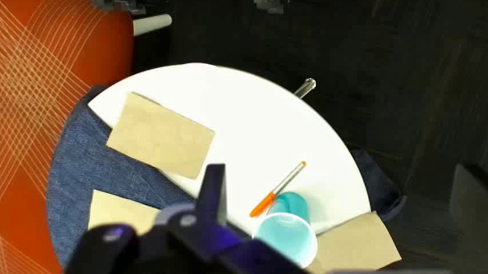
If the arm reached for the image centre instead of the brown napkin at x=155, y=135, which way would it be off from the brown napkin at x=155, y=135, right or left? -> right
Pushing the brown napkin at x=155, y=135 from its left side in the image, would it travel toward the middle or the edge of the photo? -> the middle
